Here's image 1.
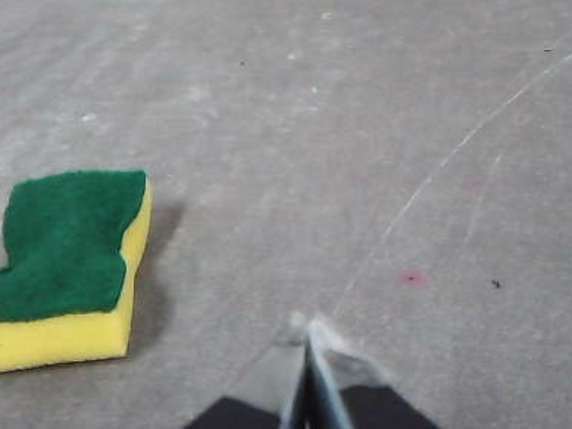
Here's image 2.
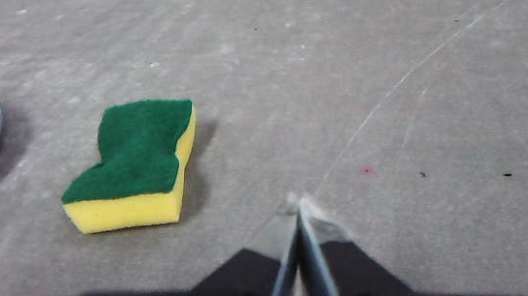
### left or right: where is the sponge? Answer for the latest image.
left

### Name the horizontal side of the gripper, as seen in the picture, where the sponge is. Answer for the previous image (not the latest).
left

